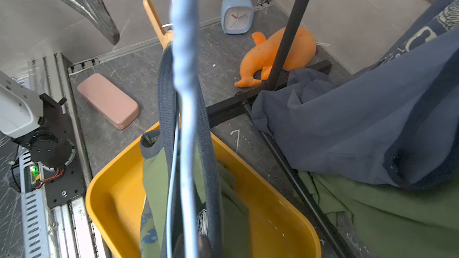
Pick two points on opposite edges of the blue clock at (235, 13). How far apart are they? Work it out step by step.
Real size: about 9.4 cm
Opposite edges: (221, 13), (253, 13)
Size in the image = 253 - 221 = 32 px
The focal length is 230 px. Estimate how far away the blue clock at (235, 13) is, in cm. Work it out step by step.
Depth = focal length * real size / size in the image = 230 * 9.4 / 32 = 67.6 cm
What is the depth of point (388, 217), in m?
0.256
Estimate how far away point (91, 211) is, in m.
0.386
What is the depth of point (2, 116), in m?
0.340
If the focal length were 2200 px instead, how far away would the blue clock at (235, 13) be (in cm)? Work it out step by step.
Depth = focal length * real size / size in the image = 2200 * 9.4 / 32 = 646.2 cm
